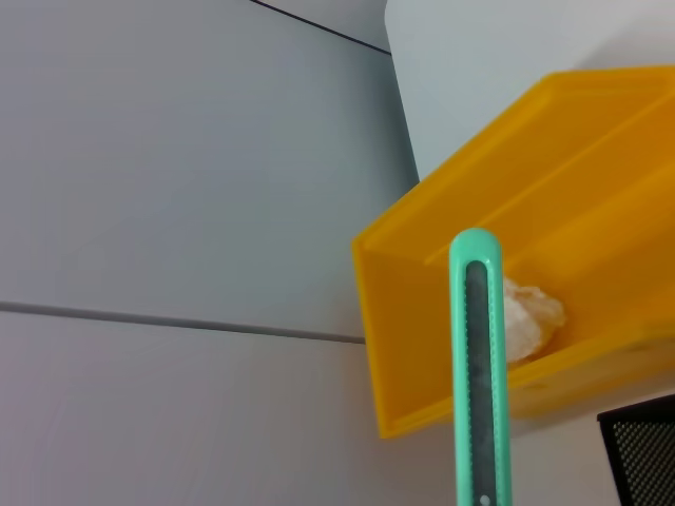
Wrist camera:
Which one is farther, camera-wise: the point at (539,350) or the point at (132,100)?

The point at (132,100)

If I'm looking through this camera, how far away is the point at (650,43)?

Roughly 41.6 centimeters

The point at (651,251) further away than the point at (426,52)? Yes or no?

No

Which object, the point at (554,291) or the point at (612,429), has more distance to the camera?

The point at (554,291)

